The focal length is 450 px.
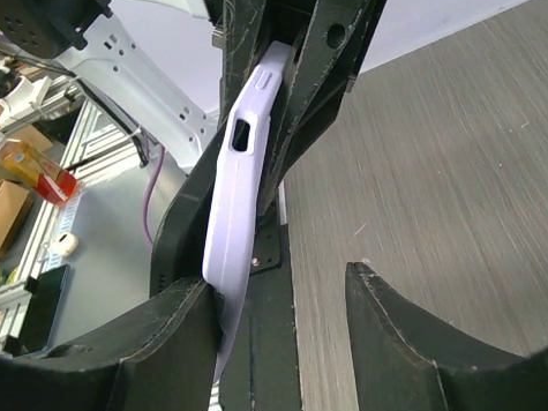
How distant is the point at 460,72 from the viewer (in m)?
0.66

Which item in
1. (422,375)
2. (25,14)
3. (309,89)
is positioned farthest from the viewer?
(25,14)

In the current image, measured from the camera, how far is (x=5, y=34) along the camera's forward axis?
435 millimetres

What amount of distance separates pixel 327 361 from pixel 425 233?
188 mm

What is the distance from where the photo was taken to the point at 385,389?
3.33 inches

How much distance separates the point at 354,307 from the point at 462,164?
493 mm

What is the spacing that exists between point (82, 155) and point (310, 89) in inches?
39.99

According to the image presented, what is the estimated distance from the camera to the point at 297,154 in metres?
0.22

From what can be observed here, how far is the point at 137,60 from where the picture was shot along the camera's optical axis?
47.9 cm

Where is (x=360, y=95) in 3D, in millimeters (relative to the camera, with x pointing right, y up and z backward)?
(142, 179, -735)

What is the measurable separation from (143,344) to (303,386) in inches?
17.74

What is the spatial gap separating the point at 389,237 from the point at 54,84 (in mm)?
1254

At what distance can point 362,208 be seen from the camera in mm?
597

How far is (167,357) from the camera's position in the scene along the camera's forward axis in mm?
82

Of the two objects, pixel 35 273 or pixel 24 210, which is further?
pixel 24 210

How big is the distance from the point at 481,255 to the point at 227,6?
1.340ft

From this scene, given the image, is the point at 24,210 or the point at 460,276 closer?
the point at 460,276

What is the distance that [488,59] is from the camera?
647 millimetres

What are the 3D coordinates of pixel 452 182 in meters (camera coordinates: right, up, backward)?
(0.222, 0.028, -0.552)

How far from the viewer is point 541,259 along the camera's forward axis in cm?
44.8

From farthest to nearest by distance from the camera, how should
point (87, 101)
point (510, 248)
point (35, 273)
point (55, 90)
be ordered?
1. point (55, 90)
2. point (87, 101)
3. point (35, 273)
4. point (510, 248)

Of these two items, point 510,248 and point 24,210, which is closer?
point 510,248

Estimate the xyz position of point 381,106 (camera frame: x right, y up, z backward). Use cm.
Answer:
(16.7, 15.2, -69.6)
